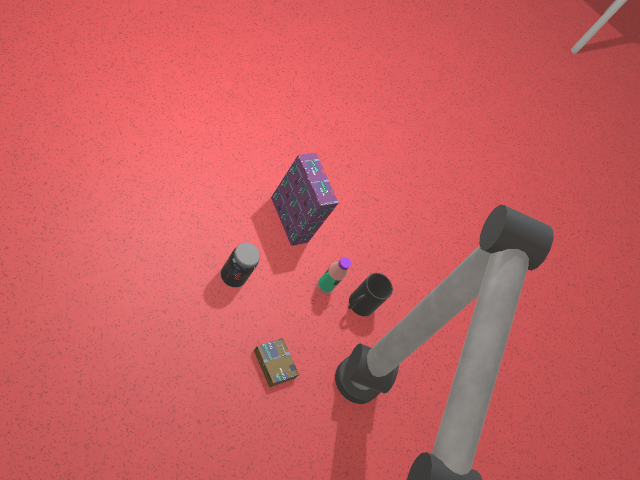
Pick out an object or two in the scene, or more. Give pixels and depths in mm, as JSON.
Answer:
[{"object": "mug", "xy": [365, 299], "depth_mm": 2040}, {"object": "jar", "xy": [240, 265], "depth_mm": 1903}]

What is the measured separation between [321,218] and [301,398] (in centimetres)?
45.4

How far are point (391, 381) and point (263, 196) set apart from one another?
622 mm

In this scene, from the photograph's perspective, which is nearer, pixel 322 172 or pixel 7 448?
pixel 7 448

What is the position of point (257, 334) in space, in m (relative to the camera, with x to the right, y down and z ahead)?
(-0.153, 0.232, 1.955)

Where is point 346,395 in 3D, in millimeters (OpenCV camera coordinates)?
(65, 380, 1948)

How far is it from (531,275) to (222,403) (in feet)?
3.53

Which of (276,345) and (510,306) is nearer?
(510,306)

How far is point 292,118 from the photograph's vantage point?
2.35 metres

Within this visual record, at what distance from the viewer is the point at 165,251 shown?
1.97 metres

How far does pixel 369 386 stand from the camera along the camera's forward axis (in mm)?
1907

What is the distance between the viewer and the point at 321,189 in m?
1.99

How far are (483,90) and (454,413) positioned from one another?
1647mm

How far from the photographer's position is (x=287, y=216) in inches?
83.19

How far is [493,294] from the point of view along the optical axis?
4.643 feet

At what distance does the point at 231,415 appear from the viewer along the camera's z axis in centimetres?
182.7

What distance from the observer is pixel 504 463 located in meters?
2.05

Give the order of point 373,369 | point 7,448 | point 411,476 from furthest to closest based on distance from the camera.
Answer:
point 373,369, point 7,448, point 411,476
